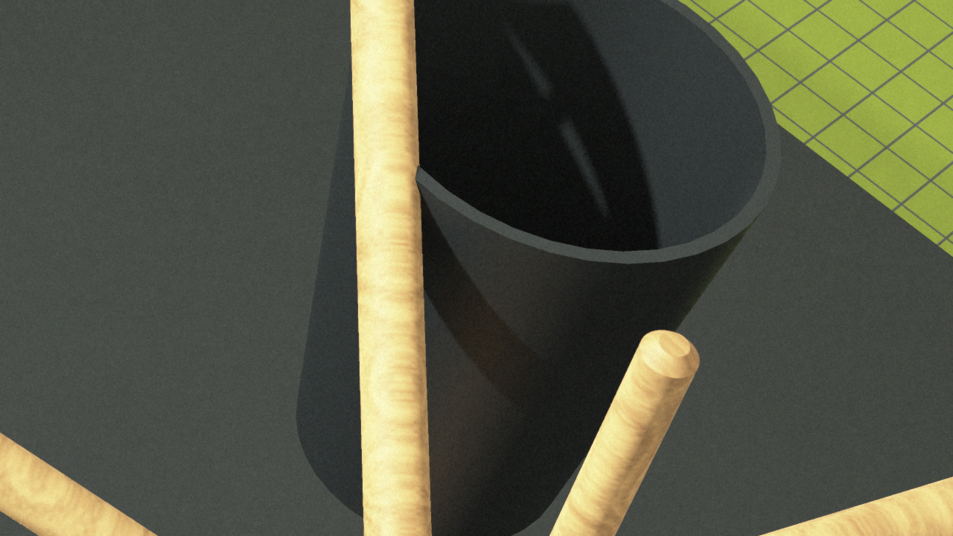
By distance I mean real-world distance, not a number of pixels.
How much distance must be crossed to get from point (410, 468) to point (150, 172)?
1.434 feet

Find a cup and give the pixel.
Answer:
(555, 165)

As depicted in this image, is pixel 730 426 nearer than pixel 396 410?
No

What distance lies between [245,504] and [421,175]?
0.336 meters

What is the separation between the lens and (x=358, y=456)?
1.870ft

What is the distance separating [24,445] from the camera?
0.820 metres

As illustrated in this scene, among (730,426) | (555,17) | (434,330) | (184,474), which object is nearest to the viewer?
(434,330)

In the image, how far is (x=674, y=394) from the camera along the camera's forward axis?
373 millimetres

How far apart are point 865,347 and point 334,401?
1.342 feet

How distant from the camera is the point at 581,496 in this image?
391 millimetres

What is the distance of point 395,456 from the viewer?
1.600 ft

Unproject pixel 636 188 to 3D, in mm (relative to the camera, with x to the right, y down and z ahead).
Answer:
(33, -16, 580)

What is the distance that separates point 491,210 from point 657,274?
9.2 cm

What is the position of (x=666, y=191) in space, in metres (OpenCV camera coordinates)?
(0.039, -0.016, 0.573)

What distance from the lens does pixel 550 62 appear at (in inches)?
22.63

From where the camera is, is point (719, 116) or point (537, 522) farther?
point (537, 522)

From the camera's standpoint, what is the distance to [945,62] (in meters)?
2.408

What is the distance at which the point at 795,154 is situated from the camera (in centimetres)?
100.2
